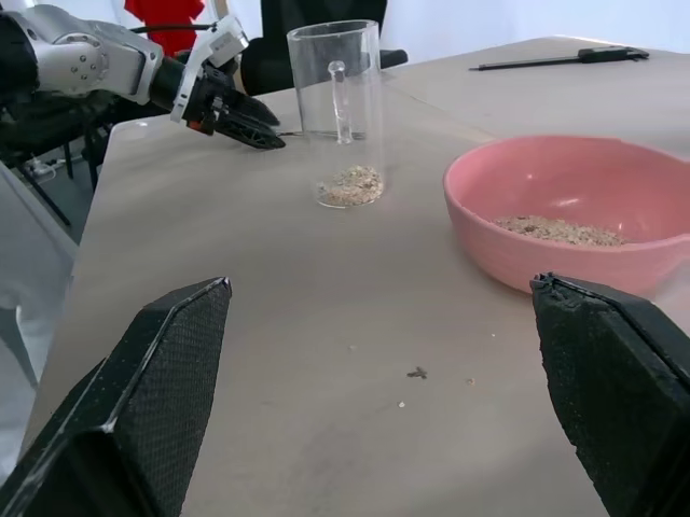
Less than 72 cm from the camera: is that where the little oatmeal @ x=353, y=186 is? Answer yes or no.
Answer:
Yes.
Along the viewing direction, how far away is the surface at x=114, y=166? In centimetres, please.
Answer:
46.8 cm.
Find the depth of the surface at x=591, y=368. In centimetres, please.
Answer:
7.4 cm.
